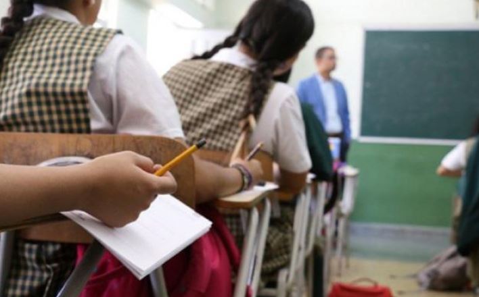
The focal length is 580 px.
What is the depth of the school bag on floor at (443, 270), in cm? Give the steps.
Edges: (417, 277), (469, 278)
Actual size ≈ 34.7 cm
Size in the image = √((469 - 417)² + (278 - 277)²) = 52 px
Distance from the camera = focal length × actual size / size in the image = 580 × 34.7 / 52 = 387.0 cm
